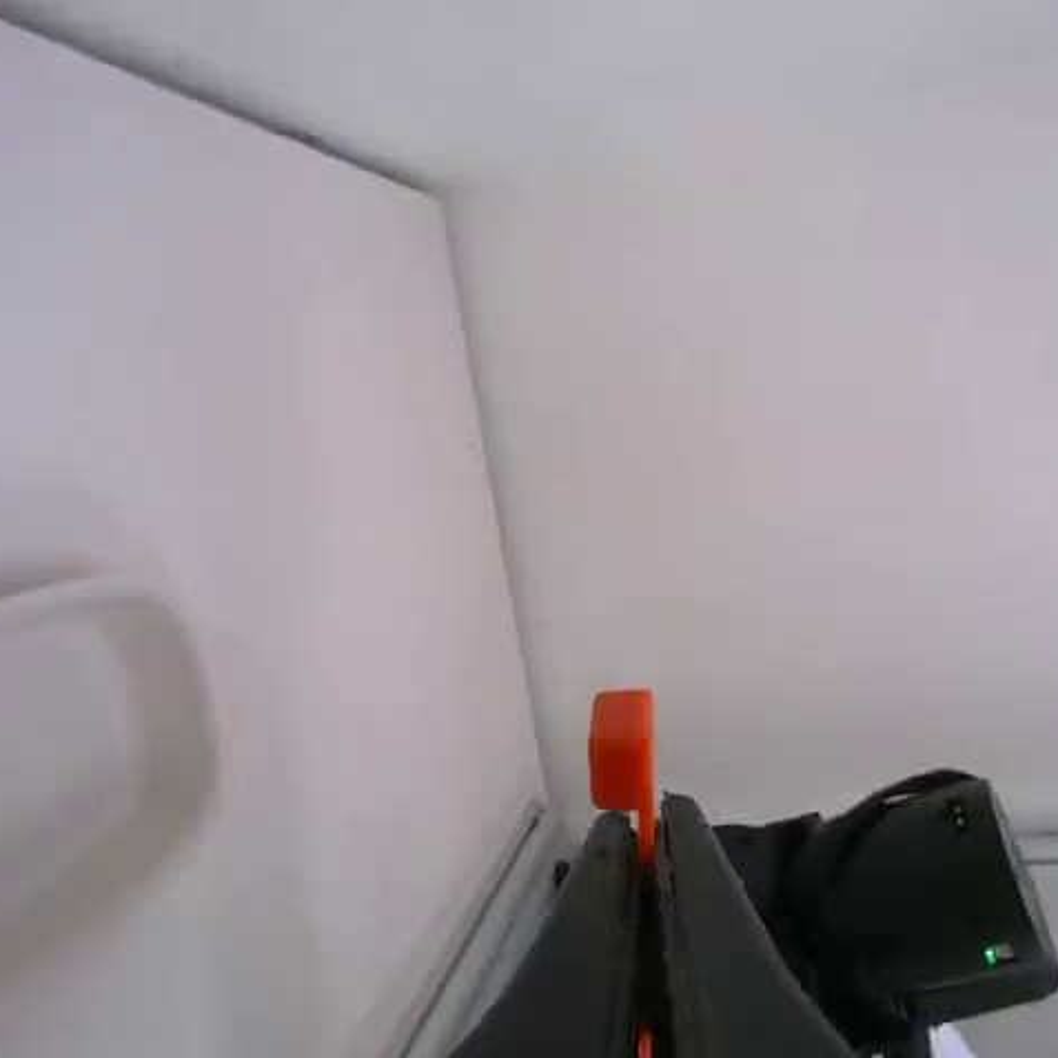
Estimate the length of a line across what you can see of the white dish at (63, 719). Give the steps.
True size ≈ 14.6 cm
Edges: (64, 584), (64, 937)
Size in the image = 937 − 584 = 353 px
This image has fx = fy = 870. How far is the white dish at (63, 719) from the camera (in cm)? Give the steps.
Distance = focal length × true size ÷ size in the image = 870 × 14.6 ÷ 353 = 36.0 cm
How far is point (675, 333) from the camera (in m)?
0.909
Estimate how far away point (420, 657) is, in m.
0.761
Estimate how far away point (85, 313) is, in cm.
43.9
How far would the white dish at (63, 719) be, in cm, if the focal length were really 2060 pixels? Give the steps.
Distance = focal length × true size ÷ size in the image = 2060 × 14.6 ÷ 353 = 85.2 cm
